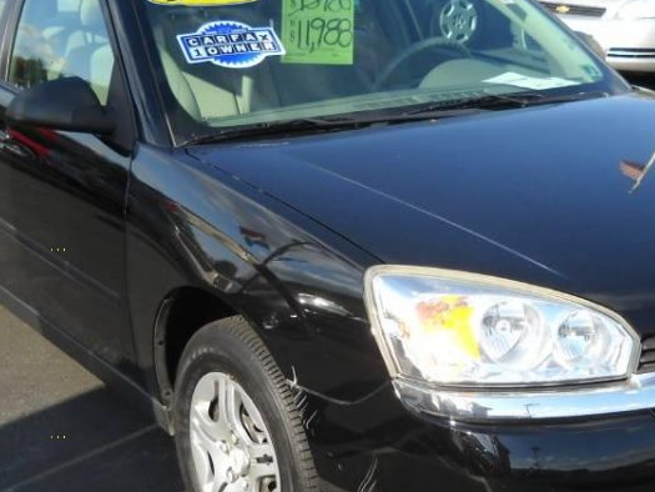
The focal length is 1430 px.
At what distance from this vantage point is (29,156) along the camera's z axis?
15.8 ft

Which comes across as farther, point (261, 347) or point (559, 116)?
point (559, 116)

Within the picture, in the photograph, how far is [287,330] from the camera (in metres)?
3.48

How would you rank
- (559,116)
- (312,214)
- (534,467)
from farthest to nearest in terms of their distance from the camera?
(559,116) → (312,214) → (534,467)

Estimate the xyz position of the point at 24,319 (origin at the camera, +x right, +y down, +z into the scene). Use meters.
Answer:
(-1.08, 0.26, 5.17)

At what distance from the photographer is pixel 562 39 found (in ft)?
16.8

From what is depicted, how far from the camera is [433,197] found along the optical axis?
371 cm

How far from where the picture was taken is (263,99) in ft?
14.4

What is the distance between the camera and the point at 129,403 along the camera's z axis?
4.58m

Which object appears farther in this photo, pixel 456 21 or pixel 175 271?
pixel 456 21

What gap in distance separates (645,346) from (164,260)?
1.43m

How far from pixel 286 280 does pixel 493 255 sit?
51cm

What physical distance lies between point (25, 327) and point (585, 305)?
342 cm

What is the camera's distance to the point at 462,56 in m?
4.84

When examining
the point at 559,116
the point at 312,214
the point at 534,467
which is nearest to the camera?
the point at 534,467

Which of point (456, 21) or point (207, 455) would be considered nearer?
point (207, 455)

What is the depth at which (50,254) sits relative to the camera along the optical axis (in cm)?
476

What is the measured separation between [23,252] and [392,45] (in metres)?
1.47

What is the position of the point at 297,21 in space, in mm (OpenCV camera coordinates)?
(-96, -725, 4644)

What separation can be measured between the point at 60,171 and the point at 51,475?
3.21 feet

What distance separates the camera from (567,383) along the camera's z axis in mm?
3177

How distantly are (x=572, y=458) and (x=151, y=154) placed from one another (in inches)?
65.3

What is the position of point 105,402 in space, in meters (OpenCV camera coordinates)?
(-0.81, 0.57, 5.23)
